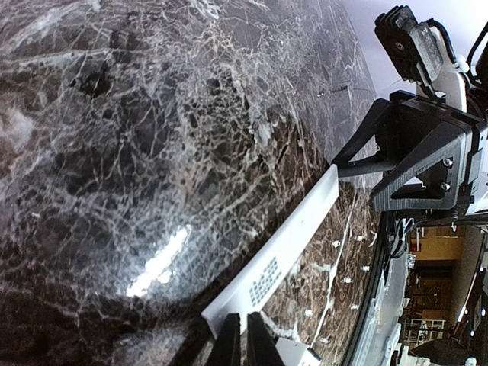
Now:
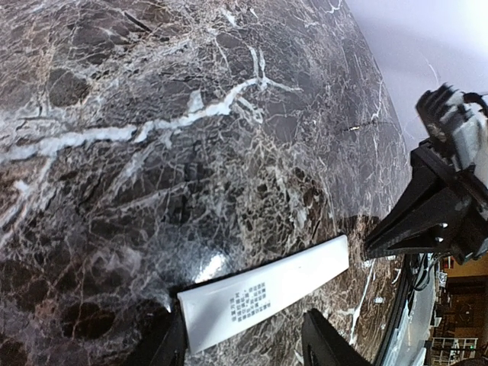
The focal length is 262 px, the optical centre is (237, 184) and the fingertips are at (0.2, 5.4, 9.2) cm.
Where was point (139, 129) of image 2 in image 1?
out of view
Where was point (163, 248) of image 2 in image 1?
[66, 120]
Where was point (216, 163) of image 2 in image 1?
[155, 39]
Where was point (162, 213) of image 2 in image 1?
[71, 76]
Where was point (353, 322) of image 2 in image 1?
[329, 281]
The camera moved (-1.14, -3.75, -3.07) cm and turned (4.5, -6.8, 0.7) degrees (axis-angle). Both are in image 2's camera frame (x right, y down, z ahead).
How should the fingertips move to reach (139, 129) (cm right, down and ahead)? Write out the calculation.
Match in image 1: out of view, so can't triangulate
Estimated depth: about 9.8 cm
Right of the camera: about -3.9 cm
Down from the camera: about -2.2 cm
From the fingertips = (right, down, depth) - fingertips = (-3.9, -2.2, 9.8) - (0.2, 5.4, 9.2) = (-4.1, -7.6, 0.6) cm
Would the fingertips close on that exact spot? no
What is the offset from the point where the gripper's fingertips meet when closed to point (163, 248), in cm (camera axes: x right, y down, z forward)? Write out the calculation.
Match in image 1: (66, 120)
Lens distortion: too large to triangulate
Estimated depth: about 9.8 cm
Right of the camera: about -2.9 cm
Down from the camera: about 2.5 cm
From the fingertips = (right, down, depth) - fingertips = (-2.9, 2.5, 9.8) - (0.2, 5.4, 9.2) = (-3.1, -2.9, 0.6) cm
Would the fingertips close on that exact spot? no
